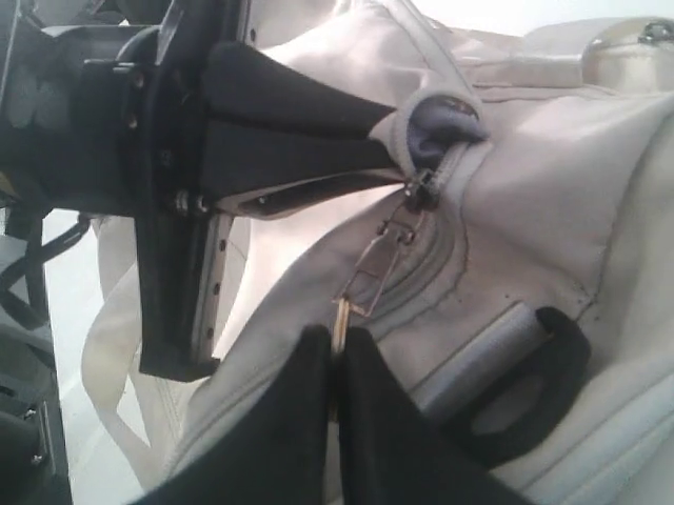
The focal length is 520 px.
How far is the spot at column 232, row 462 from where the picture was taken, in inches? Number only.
2.6

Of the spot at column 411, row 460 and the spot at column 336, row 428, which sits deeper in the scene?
spot at column 336, row 428

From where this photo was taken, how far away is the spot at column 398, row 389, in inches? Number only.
3.5

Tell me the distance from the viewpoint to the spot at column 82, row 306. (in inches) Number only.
27.7

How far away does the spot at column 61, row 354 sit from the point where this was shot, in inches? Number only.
25.7

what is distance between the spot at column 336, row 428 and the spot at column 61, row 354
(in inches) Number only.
25.9

